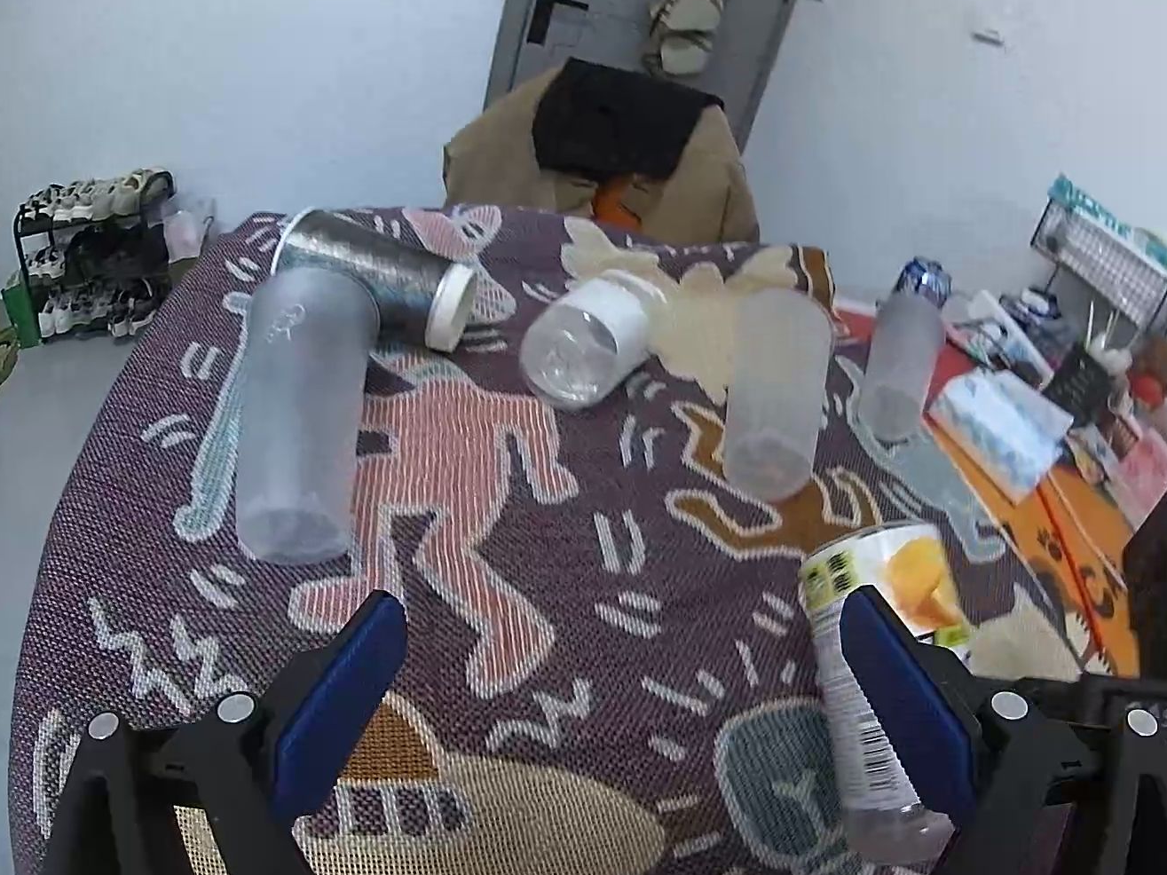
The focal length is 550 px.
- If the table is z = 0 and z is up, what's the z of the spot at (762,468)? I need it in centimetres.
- Its height is 2.6cm.
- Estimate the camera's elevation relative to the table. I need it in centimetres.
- The camera is at 23.1cm.
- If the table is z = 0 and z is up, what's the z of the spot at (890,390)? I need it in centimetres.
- Its height is 4.4cm.
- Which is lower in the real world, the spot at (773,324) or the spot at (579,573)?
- The spot at (579,573) is lower.
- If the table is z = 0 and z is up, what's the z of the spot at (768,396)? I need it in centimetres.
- Its height is 5.3cm.
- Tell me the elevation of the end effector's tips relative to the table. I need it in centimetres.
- The drop is 12.0cm.
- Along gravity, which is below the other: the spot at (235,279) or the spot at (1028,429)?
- It's the spot at (235,279).
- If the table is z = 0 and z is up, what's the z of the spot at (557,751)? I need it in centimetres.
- It's 0.0cm up.
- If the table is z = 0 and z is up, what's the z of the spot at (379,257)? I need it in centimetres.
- It's 6.5cm up.
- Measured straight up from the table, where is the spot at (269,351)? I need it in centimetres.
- Its height is 6.4cm.
